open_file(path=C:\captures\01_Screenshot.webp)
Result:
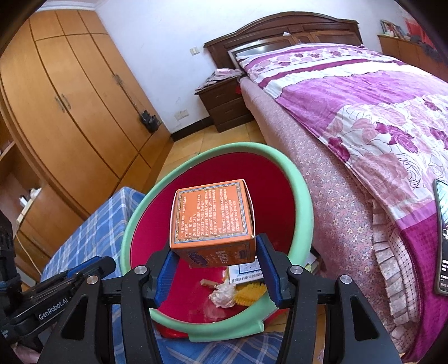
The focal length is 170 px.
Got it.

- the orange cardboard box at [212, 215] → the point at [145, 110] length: 195 cm
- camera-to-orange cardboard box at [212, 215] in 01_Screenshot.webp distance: 10 cm
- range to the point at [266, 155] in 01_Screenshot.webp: 19 cm
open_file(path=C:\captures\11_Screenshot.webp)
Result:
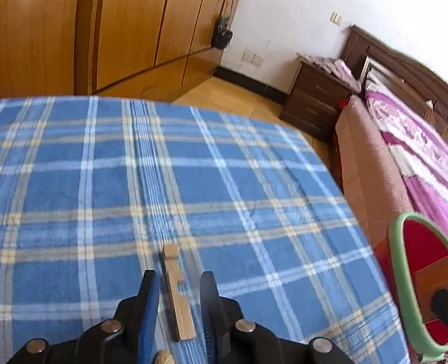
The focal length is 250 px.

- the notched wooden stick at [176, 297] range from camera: 16 cm
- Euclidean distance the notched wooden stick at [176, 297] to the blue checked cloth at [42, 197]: 15 cm
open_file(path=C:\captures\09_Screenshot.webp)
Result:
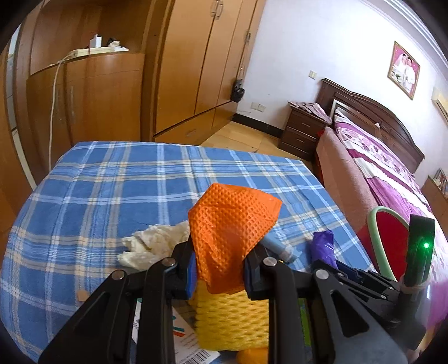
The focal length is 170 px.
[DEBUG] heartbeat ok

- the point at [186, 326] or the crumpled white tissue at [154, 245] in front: The point at [186, 326]
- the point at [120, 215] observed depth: 19 cm
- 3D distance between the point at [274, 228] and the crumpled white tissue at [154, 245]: 16 cm
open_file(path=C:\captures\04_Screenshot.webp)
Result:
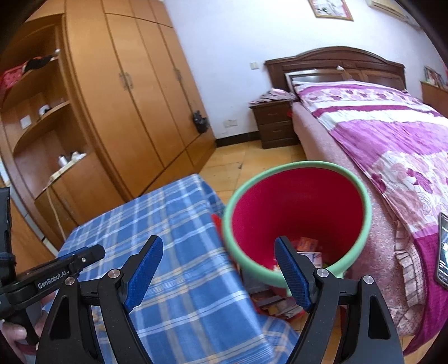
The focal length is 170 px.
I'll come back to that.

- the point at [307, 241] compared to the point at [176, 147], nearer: The point at [307, 241]
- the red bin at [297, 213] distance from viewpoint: 38 cm
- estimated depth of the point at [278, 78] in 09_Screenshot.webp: 169 cm
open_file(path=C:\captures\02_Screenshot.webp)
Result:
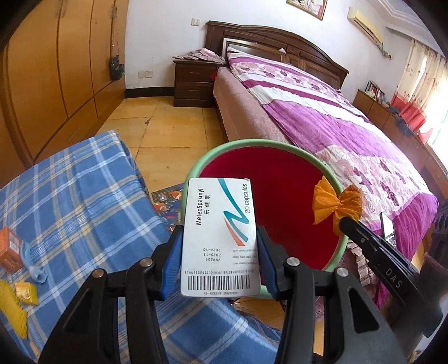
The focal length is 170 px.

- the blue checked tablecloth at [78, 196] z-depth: 19 cm
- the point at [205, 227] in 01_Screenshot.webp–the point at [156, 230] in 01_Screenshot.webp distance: 20 cm
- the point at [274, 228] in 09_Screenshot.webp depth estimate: 23 cm
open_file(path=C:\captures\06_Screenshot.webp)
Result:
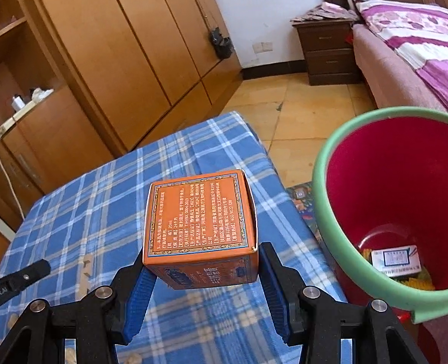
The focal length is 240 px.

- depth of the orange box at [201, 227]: 10 cm
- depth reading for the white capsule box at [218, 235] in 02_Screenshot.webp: 11 cm
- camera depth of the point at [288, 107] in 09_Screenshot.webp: 185 cm
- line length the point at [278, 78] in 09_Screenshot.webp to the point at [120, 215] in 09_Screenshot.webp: 214 cm
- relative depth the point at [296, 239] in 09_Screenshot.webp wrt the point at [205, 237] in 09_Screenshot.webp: 13 cm
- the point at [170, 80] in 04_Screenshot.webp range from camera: 142 cm
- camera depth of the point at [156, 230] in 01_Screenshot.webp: 27 cm
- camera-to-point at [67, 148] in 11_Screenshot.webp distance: 24 cm
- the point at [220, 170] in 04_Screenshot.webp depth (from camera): 178 cm
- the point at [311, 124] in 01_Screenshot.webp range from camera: 39 cm
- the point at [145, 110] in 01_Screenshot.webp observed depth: 163 cm
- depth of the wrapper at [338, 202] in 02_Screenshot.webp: 16 cm
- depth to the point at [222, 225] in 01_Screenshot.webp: 9 cm
